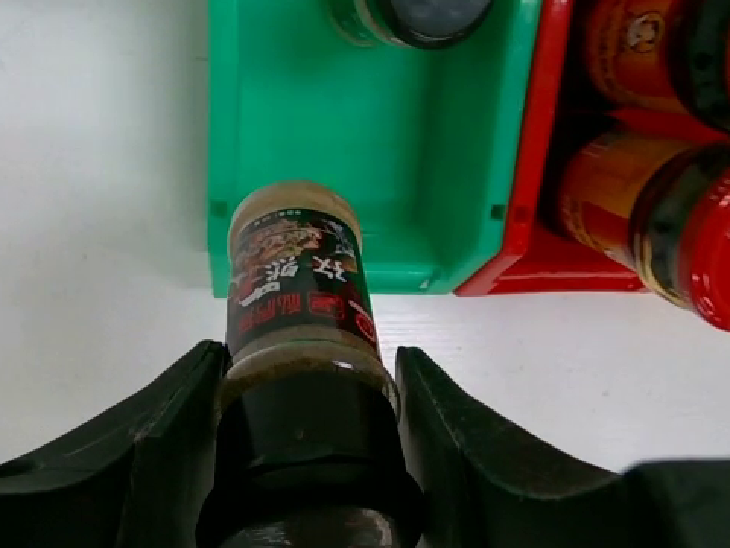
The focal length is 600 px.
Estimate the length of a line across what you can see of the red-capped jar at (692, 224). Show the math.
Actual size ≈ 5.8 cm
Endpoints: (681, 305), (703, 147)
Size in the image = √((703 - 681)² + (305 - 147)²) = 160 px
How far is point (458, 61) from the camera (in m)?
0.266
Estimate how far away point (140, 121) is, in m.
0.279
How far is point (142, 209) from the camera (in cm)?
29.4
